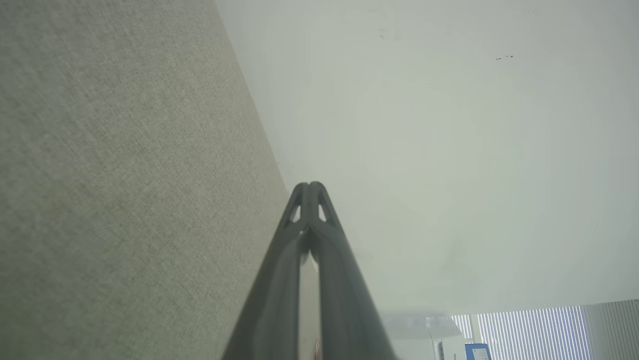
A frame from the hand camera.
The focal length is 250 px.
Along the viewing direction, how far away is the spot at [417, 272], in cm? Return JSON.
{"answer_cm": 96.3}
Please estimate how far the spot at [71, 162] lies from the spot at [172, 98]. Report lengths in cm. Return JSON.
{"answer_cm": 10.0}
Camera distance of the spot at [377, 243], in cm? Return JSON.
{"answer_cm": 87.2}
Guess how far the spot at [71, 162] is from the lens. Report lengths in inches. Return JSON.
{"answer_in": 5.0}
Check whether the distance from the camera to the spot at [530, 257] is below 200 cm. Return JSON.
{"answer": true}
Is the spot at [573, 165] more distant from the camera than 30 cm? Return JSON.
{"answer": true}
